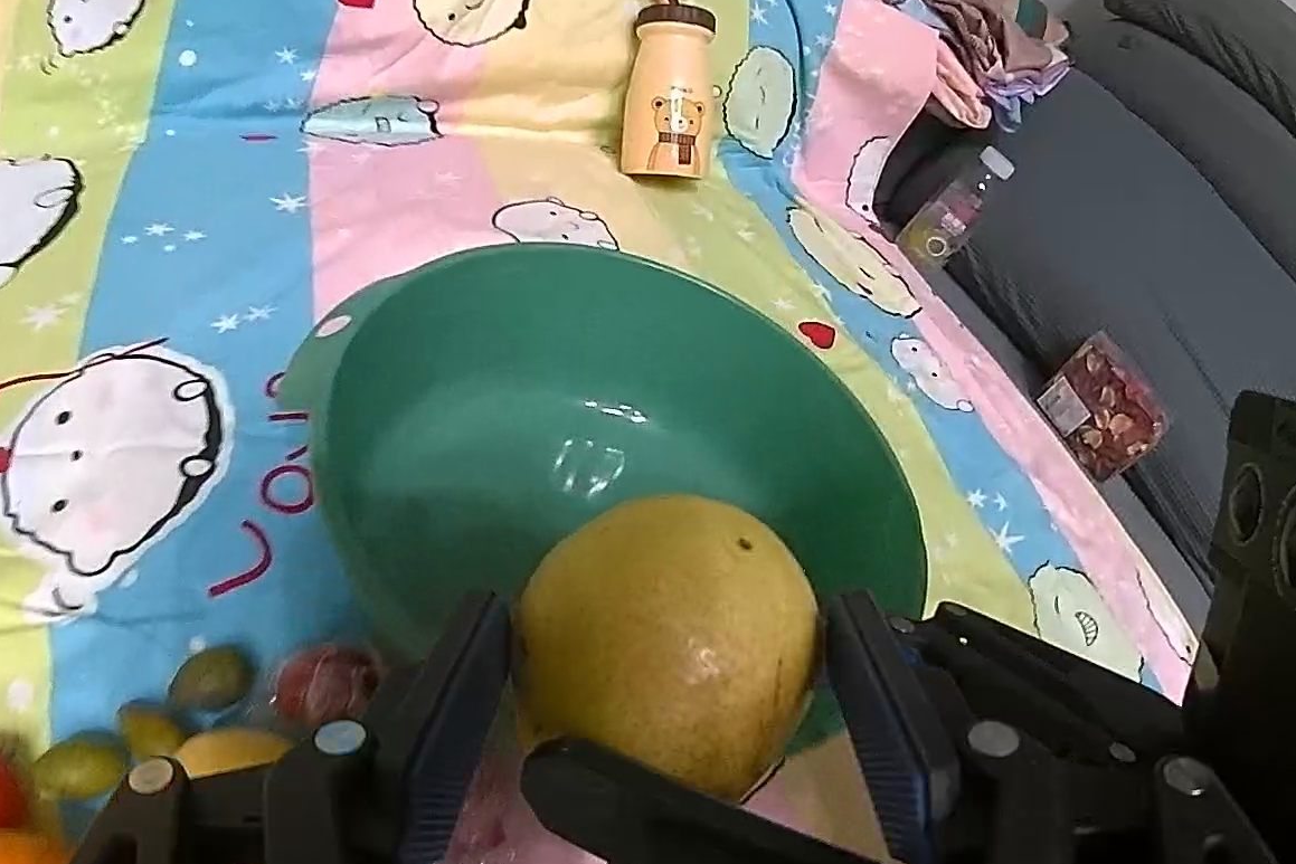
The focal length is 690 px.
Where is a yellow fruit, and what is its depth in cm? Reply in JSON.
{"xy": [668, 626], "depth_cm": 9.9}
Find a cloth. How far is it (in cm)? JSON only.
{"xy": [196, 86], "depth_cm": 33.6}
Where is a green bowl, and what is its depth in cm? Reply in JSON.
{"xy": [488, 399], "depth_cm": 28.0}
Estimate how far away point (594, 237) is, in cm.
42.0
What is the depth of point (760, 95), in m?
0.59
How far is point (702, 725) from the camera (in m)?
0.10
